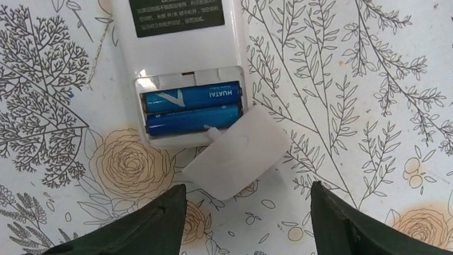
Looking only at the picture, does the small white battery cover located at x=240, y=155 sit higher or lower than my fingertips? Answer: The small white battery cover located at x=240, y=155 is higher in the picture.
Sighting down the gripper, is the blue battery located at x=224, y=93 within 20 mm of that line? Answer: No.
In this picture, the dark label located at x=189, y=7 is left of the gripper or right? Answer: That's left.
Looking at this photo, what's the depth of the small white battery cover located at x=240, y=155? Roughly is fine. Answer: The small white battery cover located at x=240, y=155 sits about 155 mm away.
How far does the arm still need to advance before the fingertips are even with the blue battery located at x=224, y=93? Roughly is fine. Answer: Close to 30 mm.
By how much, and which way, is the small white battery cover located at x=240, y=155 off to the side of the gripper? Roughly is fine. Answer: 4 mm to the left to line up with the small white battery cover located at x=240, y=155.
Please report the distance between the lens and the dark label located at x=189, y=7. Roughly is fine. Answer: That's 128 mm.
